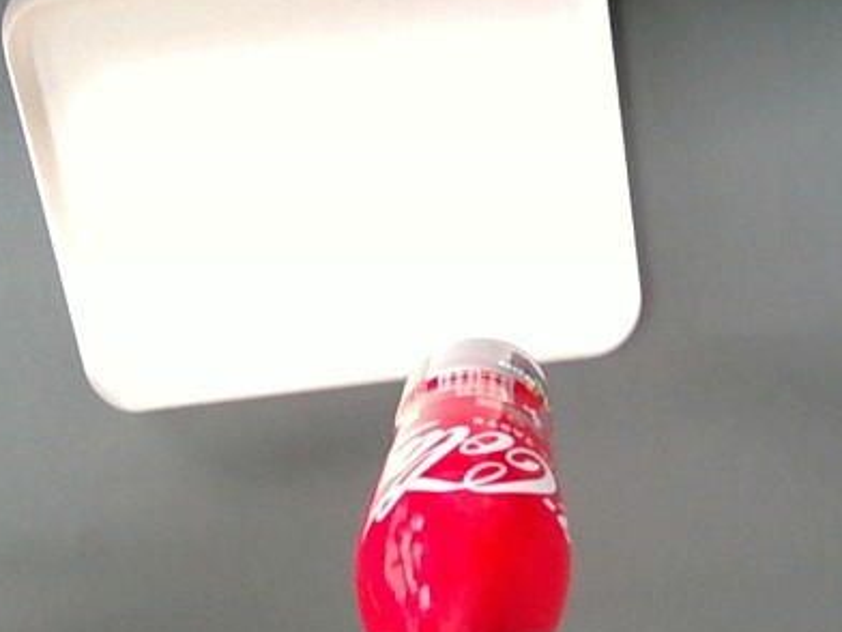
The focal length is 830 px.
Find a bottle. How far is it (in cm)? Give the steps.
Location: (465, 551)
Opposite edges: (364, 621), (557, 621)
Apparent size = 557 - 364 = 193 px
Physical size ≈ 3.7 cm
Distance = focal length * physical size / apparent size = 830 * 3.7 / 193 = 15.9 cm
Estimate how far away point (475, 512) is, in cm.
16.2
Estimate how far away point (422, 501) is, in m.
0.166
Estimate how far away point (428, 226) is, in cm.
51.3
